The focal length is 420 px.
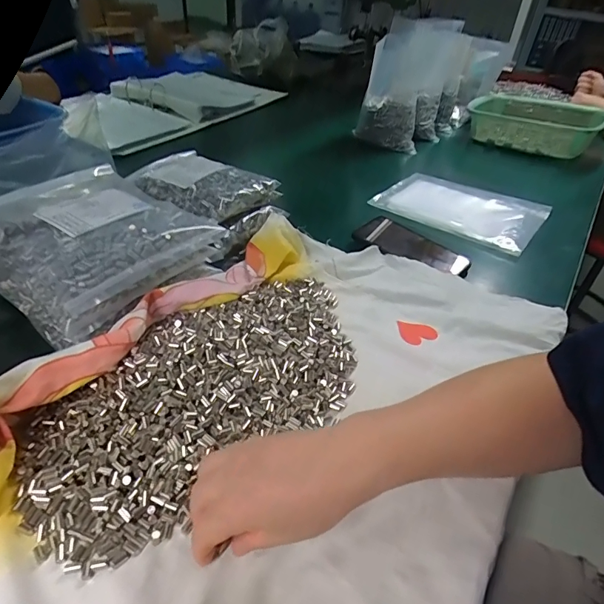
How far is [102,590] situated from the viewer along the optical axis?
280 millimetres

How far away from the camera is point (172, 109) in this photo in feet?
3.510

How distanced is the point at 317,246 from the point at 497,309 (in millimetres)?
254

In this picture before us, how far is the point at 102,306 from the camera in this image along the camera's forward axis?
16.25 inches

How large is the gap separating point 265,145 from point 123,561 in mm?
1126

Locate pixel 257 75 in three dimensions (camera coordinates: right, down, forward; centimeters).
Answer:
(-14.4, -74.1, 138.4)

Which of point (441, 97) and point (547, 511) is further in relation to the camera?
point (441, 97)

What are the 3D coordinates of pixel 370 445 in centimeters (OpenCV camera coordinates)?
(4.5, 9.3, 27.5)

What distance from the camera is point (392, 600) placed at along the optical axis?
283 mm

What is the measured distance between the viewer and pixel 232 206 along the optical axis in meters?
0.540

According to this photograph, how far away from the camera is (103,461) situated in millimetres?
335

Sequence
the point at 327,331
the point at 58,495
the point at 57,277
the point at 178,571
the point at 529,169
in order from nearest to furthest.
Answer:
the point at 178,571
the point at 58,495
the point at 57,277
the point at 327,331
the point at 529,169

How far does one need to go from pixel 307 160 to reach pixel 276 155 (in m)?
0.104

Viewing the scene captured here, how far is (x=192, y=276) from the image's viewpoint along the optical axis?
502 mm

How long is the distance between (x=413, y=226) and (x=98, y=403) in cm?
54.1

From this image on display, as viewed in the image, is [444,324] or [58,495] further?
[444,324]

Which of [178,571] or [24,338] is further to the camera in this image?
[24,338]

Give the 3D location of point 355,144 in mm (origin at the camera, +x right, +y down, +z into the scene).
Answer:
(134, -392, 1054)

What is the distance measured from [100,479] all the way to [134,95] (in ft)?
3.548

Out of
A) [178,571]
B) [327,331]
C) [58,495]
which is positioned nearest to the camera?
[178,571]

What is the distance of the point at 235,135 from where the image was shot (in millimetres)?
1230

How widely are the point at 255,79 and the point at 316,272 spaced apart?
1.107 metres

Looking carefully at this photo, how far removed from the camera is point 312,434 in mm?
283
